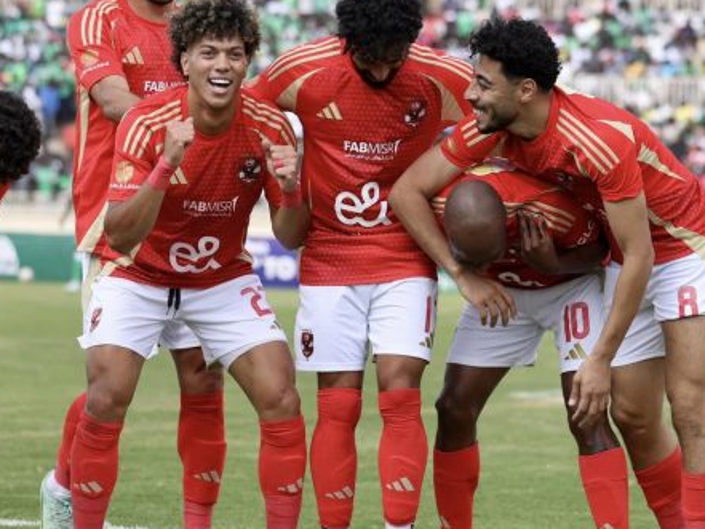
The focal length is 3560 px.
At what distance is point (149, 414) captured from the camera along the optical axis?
29.4m

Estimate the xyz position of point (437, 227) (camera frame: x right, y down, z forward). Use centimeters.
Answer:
(36, -16, 1520)

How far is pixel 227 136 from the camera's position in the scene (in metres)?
15.2

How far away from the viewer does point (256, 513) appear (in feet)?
65.6

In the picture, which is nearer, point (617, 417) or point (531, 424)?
point (617, 417)

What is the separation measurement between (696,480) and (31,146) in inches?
137

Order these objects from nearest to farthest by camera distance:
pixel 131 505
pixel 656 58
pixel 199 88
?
pixel 199 88 → pixel 131 505 → pixel 656 58

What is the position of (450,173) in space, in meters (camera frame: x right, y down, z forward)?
(0.41, -0.38, 15.03)

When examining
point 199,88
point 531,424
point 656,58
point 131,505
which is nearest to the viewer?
point 199,88

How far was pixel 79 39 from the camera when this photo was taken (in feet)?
56.3

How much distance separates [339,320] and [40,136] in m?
2.69

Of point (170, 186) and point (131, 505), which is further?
point (131, 505)

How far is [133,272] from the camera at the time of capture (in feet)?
50.8

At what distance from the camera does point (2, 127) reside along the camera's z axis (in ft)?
42.4

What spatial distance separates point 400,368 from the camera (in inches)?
598

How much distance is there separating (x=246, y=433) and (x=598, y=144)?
13.3 meters

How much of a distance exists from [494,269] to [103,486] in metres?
1.96

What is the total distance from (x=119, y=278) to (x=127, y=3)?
2378 millimetres

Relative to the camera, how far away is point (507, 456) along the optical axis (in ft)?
82.6

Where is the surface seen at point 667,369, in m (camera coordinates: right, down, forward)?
(1.34, 0.45, 15.16)

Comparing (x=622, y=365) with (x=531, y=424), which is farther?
(x=531, y=424)

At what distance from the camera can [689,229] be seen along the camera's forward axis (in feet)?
49.8

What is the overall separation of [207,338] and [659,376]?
1.98 m
